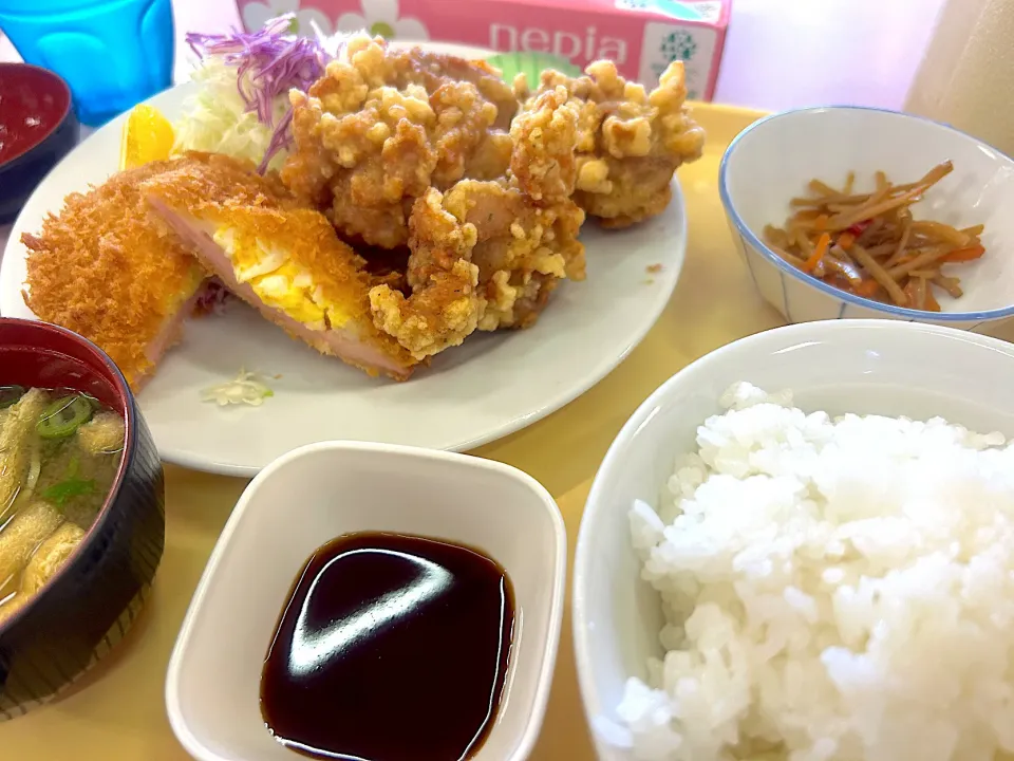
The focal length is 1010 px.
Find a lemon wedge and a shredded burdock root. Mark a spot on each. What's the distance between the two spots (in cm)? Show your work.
Lemon wedge: pixel (145, 137), depth ≈ 39.7 cm
Shredded burdock root: pixel (876, 241), depth ≈ 37.1 cm
Offset across the image ≈ 28.2 cm
Depth offset = 39.7 − 37.1 = 2.6 cm
Total distance = √(offset across the image² + depth offset²) = √(28.2² + 2.6²) = 28.3 cm
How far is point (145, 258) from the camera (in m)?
0.337
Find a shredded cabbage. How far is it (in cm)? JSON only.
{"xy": [249, 92], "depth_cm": 41.3}
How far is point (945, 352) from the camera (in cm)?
27.8
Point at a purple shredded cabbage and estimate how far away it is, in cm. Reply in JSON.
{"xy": [267, 69], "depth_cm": 41.2}
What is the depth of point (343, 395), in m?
0.335
